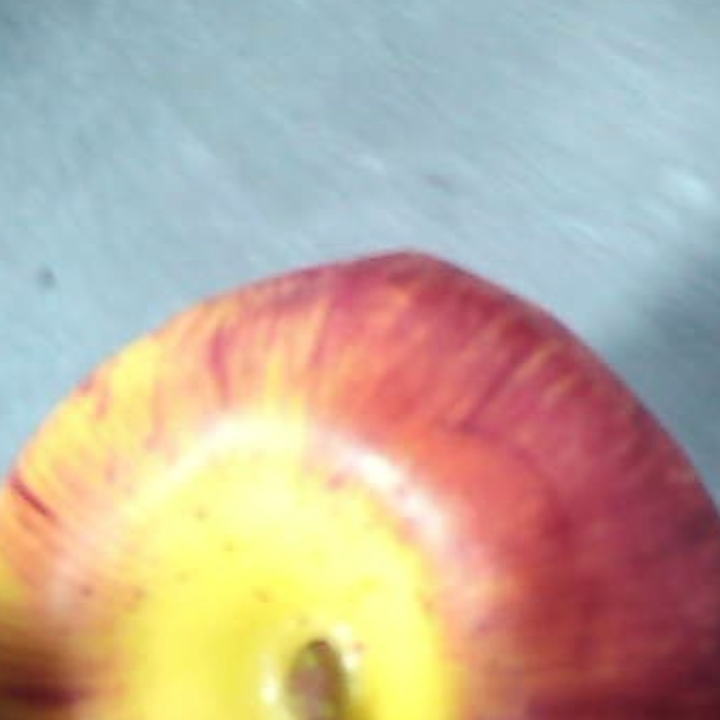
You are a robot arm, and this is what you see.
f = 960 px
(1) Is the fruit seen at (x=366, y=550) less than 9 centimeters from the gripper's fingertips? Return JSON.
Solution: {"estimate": true}
